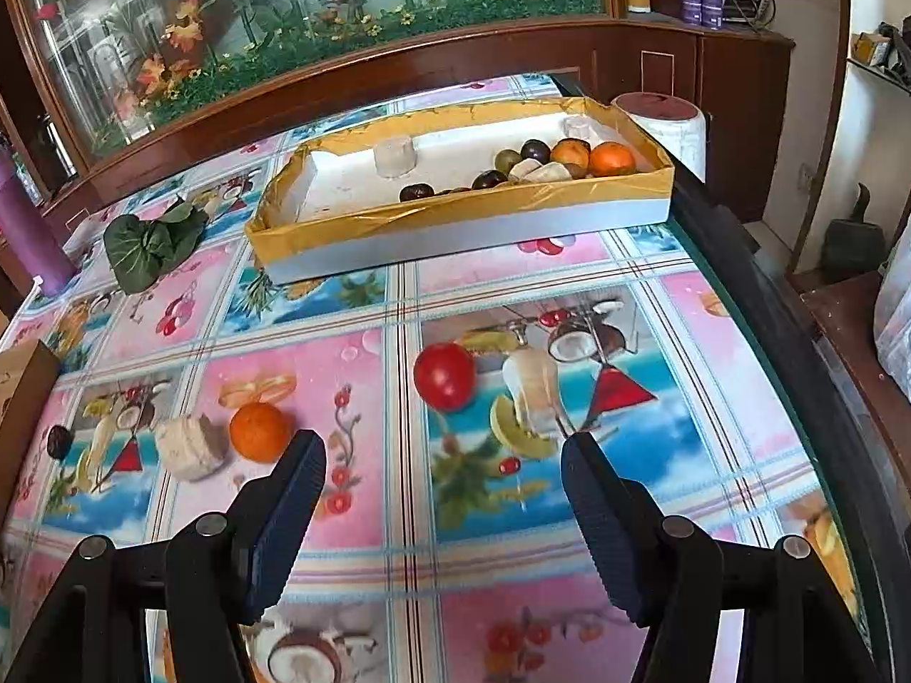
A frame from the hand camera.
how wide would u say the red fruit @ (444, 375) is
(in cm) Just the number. 2.9
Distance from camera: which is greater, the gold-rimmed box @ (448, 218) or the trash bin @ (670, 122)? trash bin
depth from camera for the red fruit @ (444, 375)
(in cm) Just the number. 19.7
